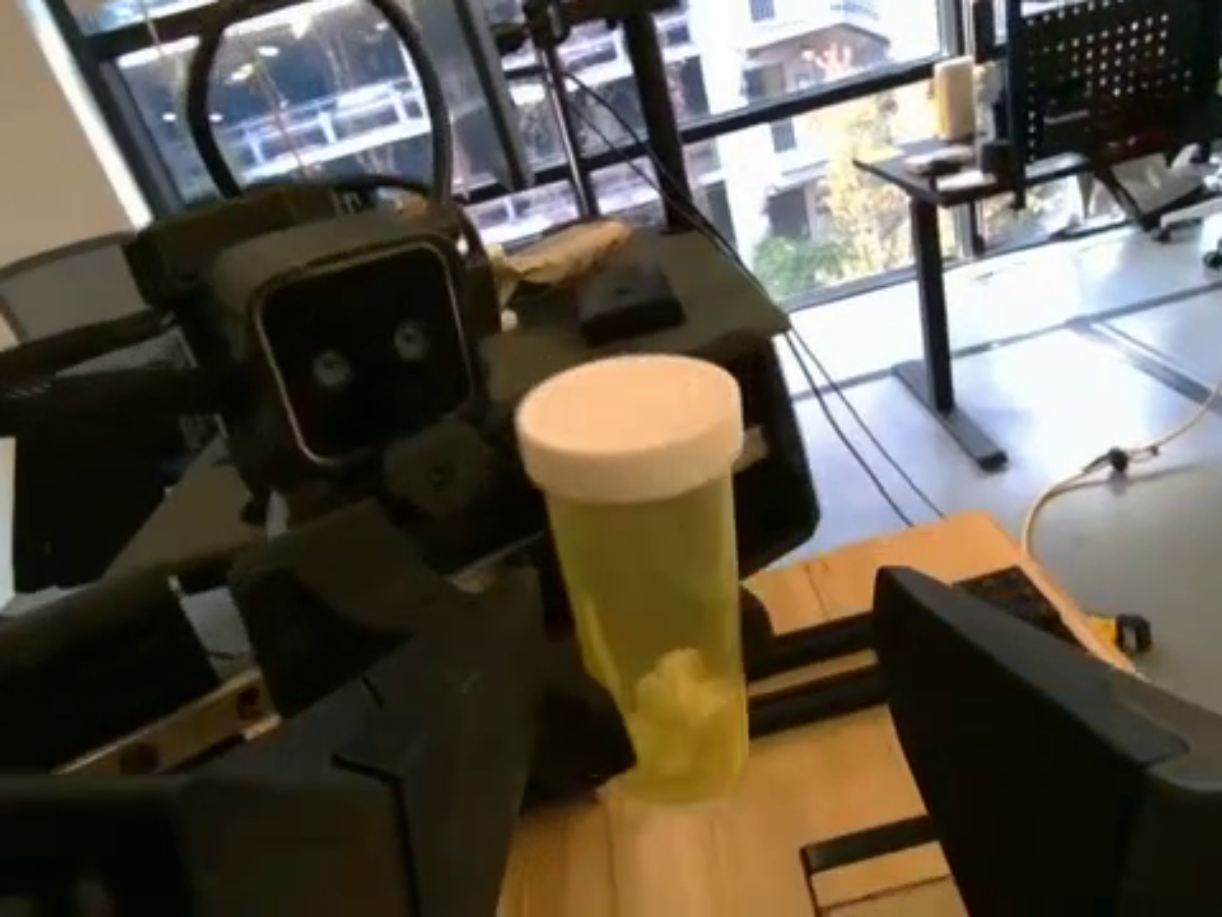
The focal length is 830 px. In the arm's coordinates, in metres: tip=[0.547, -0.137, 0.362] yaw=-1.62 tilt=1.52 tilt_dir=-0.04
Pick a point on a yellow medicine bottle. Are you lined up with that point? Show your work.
Yellow medicine bottle: pixel (630, 424)
Spot straight below the gripper: (721, 600)
Offset right in the image ~ -0.006 m
Offset up in the image ~ -0.001 m
Image right, in the arm's axes = (cos(yaw), sin(yaw)) = (cos(-1.62), sin(-1.62)) = (-0.049, -0.999)
Image up, in the arm's axes = (-sin(yaw), cos(yaw)) = (0.999, -0.049)
Move = offset right * image right + offset up * image up = -0.006 * (-0.049, -0.999) + (-0.001) * (0.999, -0.049) = (-0.001, 0.006) m
Goal = tip + move = (0.547, -0.137) + (-0.001, 0.006) = (0.546, -0.131) m
Length of the move = sqrt((-0.001)**2 + 0.006**2) = 0.006 m
Lined up (within 0.02 m)? 0.006 < 0.02, so yes
